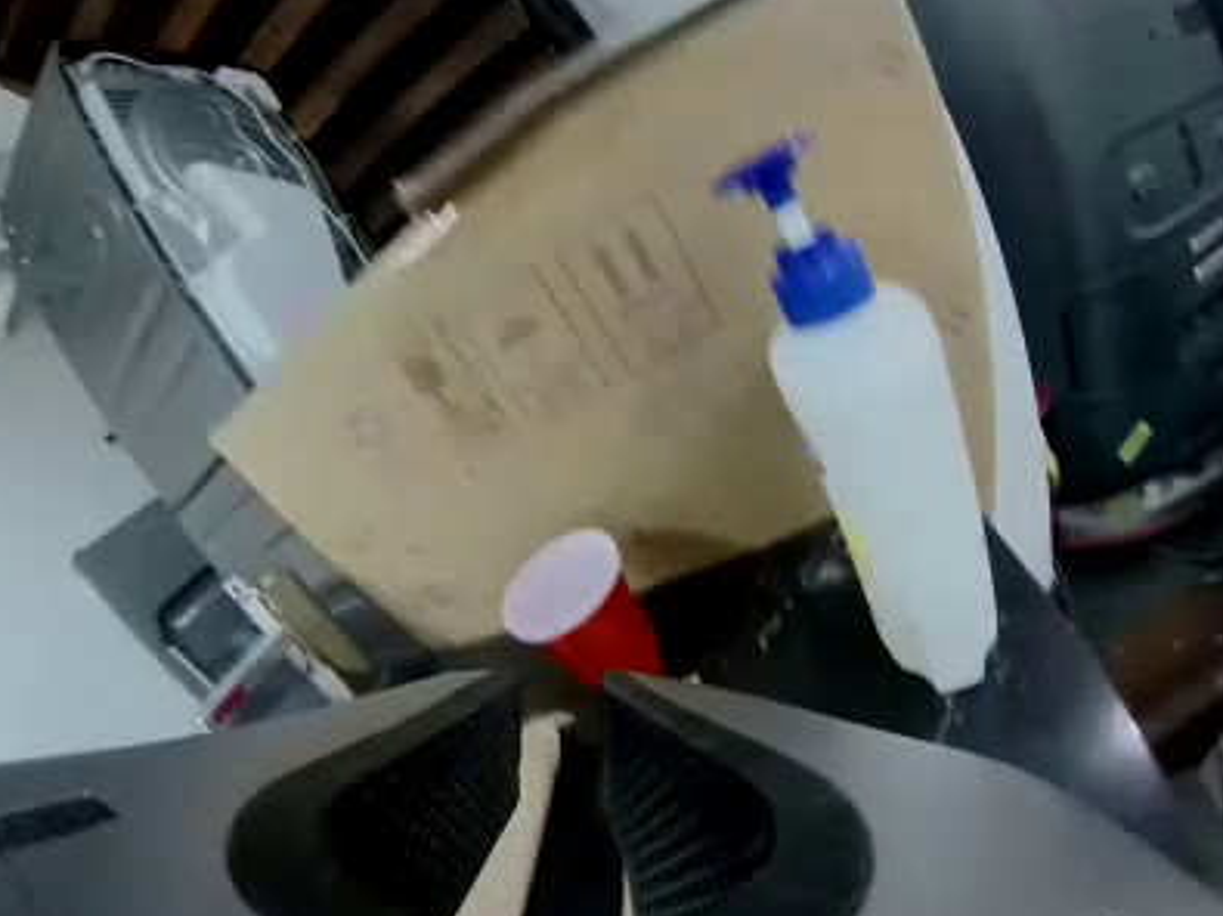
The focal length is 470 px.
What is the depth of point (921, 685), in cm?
15.3
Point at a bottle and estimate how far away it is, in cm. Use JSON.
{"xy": [859, 351], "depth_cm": 11.8}
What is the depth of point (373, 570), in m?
0.367
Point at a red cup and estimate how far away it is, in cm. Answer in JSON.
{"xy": [568, 604], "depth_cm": 22.6}
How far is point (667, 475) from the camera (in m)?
0.258
